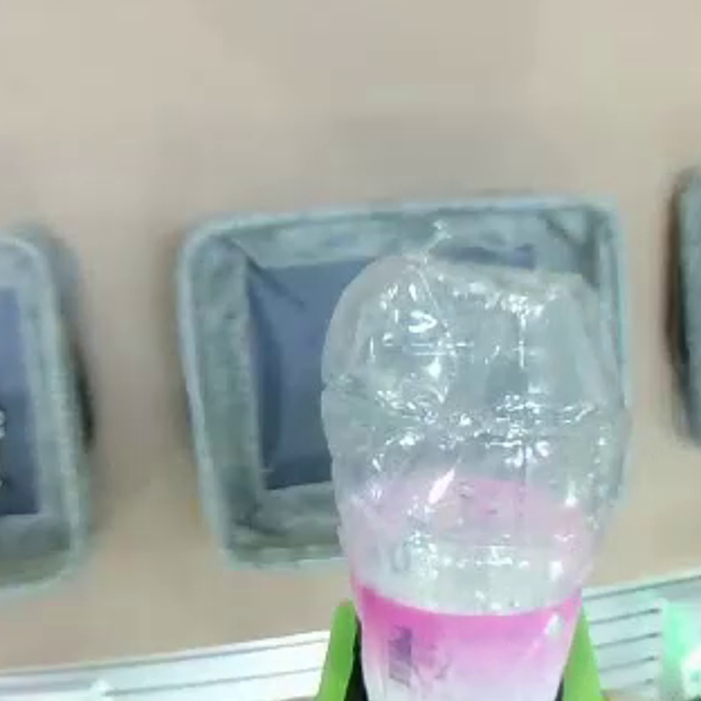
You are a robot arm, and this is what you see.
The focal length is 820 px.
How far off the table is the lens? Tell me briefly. The lens's height over the table is 56.7 cm.
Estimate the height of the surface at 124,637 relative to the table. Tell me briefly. The surface at 124,637 is 0.0 cm above the table.
